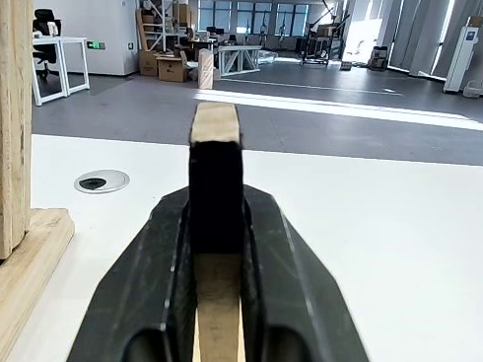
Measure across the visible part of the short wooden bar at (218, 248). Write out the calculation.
Real span ≈ 1.2 cm
Endpoints: (193, 249), (242, 248)
Span in pixels = √((242 - 193)² + (249 - 248)²) = 49 px
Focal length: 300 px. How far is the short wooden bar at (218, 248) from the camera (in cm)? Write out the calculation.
Depth = focal length × real span / span in pixels = 300 × 1.2 / 49 = 7.3 cm
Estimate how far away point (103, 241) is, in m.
0.23
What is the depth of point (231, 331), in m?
0.08
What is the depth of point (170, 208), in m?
0.08
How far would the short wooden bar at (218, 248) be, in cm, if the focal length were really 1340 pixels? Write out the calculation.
Depth = focal length × real span / span in pixels = 1340 × 1.2 / 49 = 32.8 cm
